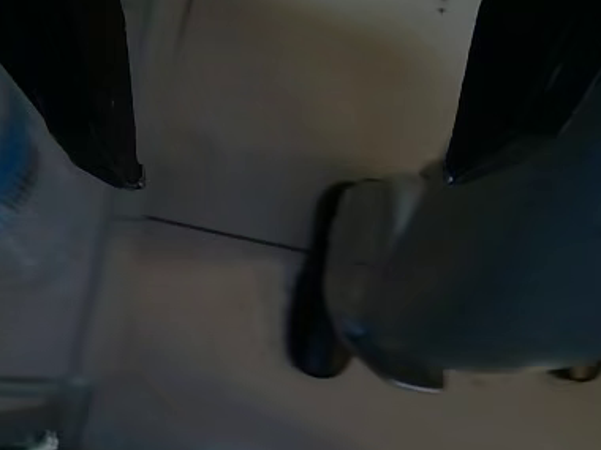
camera range to the point at x=95, y=106: 8.7 cm
camera range to the point at x=94, y=84: 8.6 cm
camera range to the point at x=285, y=259: 62.2 cm
camera range to the point at x=185, y=231: 61.0 cm
camera range to the point at x=249, y=308: 60.6 cm
